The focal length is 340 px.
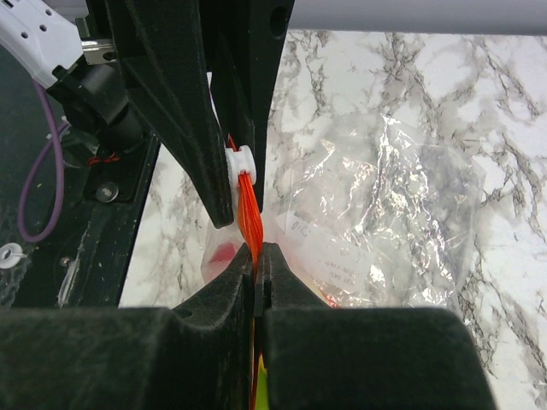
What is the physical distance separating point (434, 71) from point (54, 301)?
0.62m

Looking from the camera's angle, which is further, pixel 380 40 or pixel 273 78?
pixel 380 40

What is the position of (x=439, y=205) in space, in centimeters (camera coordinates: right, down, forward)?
(21.0, -0.2, 42.7)

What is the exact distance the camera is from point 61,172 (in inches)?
14.20

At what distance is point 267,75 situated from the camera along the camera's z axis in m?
0.12

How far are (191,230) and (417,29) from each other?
519 millimetres

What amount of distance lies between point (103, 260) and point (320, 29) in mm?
494

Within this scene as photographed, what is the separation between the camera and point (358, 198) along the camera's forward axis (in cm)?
43.6

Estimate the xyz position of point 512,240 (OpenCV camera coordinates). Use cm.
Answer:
(28.9, 4.1, 40.5)

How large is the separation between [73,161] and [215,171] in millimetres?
441

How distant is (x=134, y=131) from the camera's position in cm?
45.3

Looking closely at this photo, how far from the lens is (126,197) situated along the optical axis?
0.44 metres

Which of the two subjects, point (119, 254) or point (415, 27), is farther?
point (415, 27)

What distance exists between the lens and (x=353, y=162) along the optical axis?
458 millimetres

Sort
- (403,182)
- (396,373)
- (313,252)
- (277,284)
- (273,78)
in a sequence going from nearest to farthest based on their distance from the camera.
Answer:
(396,373), (277,284), (273,78), (313,252), (403,182)

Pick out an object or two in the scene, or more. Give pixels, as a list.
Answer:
- loose crumpled clear bag (402, 201)

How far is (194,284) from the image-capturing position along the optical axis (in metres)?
0.40

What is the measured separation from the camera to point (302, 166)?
0.46 metres
